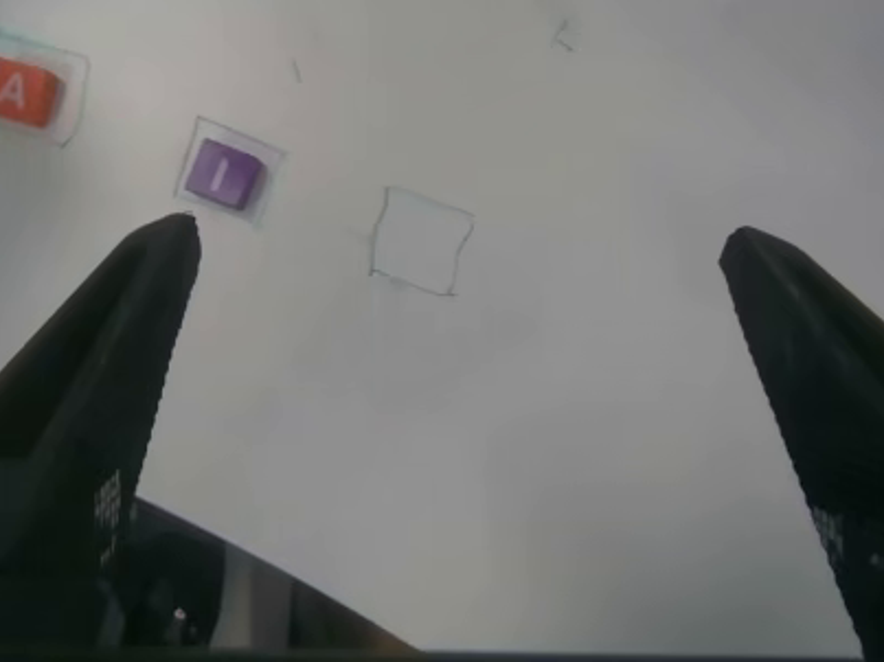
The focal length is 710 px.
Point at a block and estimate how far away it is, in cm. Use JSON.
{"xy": [23, 84], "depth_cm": 37.2}
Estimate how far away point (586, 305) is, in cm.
39.0
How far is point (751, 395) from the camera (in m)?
0.390
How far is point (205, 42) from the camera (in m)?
0.389
